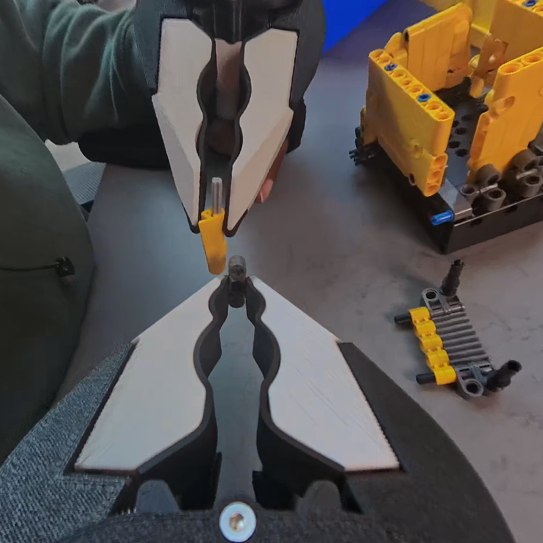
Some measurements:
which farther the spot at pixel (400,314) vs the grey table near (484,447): The spot at pixel (400,314)
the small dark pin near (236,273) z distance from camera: 14 cm
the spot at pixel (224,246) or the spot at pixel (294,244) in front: The spot at pixel (224,246)
